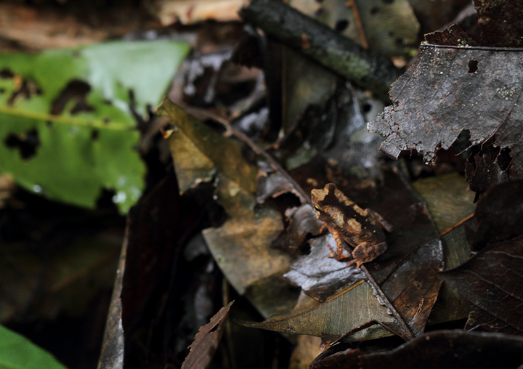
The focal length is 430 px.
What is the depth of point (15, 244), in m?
0.175
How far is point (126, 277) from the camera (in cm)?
12.0
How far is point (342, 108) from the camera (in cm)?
13.5
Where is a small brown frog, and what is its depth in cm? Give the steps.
Position in the image: (350, 225)
Edges: (315, 189), (379, 255)
Size in pixels = sqrt((379 - 315)**2 + (255 - 189)**2) = 92 px
Physical size ~ 2.2 cm
Depth = focal length * physical size / size in pixels = 430 * 2.2 / 92 = 10.3 cm
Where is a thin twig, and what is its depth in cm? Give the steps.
Position in the image: (250, 145)
Edges: (178, 102), (310, 200)
Size in pixels = sqrt((310 - 178)**2 + (200 - 102)**2) = 164 px
Physical size ~ 5.3 cm
Depth = focal length * physical size / size in pixels = 430 * 5.3 / 164 = 13.9 cm
